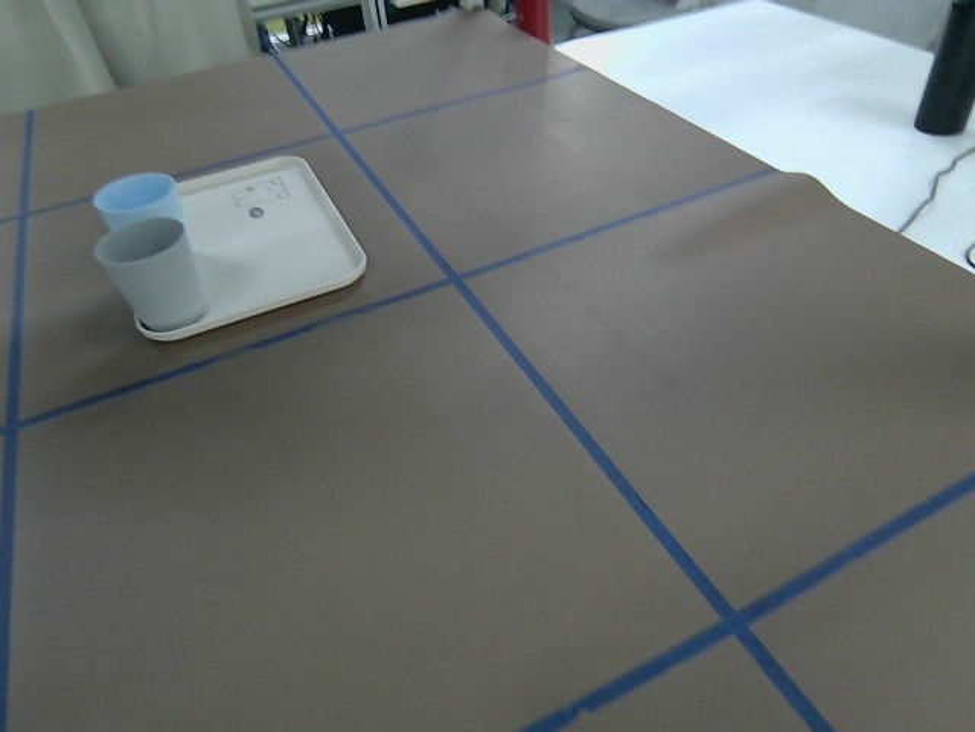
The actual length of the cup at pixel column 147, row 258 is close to 10.2 centimeters.
